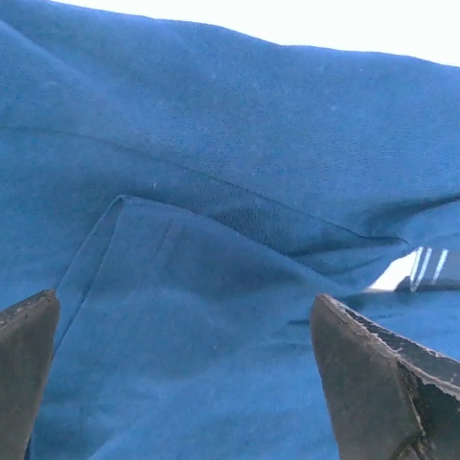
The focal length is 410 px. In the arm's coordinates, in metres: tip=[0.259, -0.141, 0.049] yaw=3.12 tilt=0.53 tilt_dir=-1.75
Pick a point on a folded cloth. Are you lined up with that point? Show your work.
Folded cloth: pixel (196, 144)
Going straight down, the gripper lands at: (180, 263)
Gap right in the image ≈ 0.007 m
Gap up in the image ≈ 0.051 m
Image right, in the arm's axes = (cos(yaw), sin(yaw)) = (cos(3.12), sin(3.12)) = (-1.000, 0.022)
Image up, in the arm's axes = (-sin(yaw), cos(yaw)) = (-0.022, -1.000)
Move = gap right × image right + gap up × image up = 0.007 × (-1.000, 0.022) + 0.051 × (-0.022, -1.000) = (-0.008, -0.051) m
New position = tip + move = (0.259, -0.141) + (-0.008, -0.051) = (0.251, -0.192) m
Distance to move = √((-0.008)² + (-0.051)²) = 0.052 m
Lined up (within 0.02 m)? 0.052 ≥ 0.02, so no
